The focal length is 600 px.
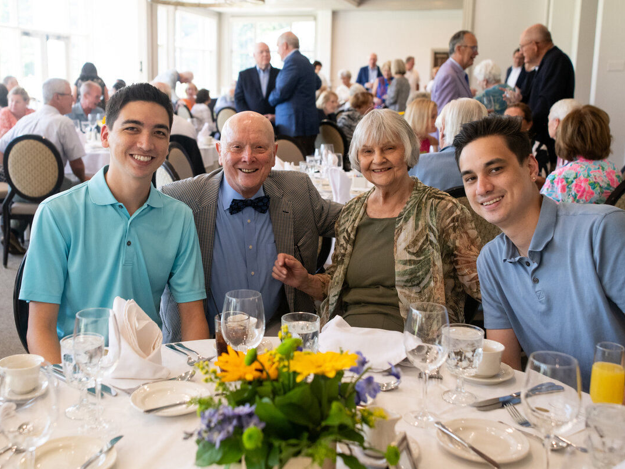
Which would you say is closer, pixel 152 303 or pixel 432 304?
pixel 432 304

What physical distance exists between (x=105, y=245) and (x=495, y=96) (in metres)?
4.56

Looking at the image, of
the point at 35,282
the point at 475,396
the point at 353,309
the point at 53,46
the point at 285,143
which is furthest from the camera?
the point at 53,46

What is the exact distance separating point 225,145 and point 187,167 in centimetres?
190

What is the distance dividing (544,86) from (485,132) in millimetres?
4670

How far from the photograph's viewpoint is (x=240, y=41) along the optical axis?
19353mm

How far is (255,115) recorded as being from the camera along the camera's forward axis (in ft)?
7.53

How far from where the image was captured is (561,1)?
8.76 m

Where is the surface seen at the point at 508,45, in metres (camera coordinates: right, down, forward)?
(2.86, -2.75, 8.79)

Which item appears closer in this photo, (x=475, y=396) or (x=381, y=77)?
(x=475, y=396)

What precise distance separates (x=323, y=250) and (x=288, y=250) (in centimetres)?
45

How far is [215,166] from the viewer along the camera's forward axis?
22.2 ft

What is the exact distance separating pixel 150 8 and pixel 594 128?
1166 centimetres

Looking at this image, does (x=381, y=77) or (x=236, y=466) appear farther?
(x=381, y=77)

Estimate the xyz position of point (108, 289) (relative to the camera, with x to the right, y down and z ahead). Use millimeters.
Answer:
(-645, 173, 1886)

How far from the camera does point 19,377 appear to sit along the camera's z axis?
1.05 meters

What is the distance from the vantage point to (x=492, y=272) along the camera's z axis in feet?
5.72

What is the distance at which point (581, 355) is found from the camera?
1.62m

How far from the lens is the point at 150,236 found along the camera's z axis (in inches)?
75.7

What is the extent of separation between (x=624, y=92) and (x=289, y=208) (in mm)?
6065

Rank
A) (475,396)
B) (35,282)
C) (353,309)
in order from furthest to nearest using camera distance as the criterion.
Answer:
1. (353,309)
2. (35,282)
3. (475,396)

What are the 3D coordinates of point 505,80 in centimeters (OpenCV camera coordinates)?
(268, -213, 835)

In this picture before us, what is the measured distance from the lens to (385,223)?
2.24m
